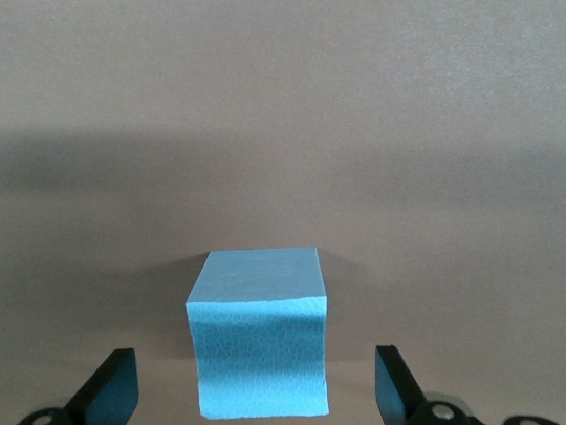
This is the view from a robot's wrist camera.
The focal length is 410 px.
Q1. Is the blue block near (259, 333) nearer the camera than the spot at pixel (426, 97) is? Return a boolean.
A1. true

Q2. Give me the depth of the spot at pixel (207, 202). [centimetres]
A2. 21.9 centimetres from the camera.

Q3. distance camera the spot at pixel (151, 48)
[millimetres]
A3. That's 198 millimetres.

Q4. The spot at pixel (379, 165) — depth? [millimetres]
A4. The spot at pixel (379, 165) sits about 212 millimetres away.

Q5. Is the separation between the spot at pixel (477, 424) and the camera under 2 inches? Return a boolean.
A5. false

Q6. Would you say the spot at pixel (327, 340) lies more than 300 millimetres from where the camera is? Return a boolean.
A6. false

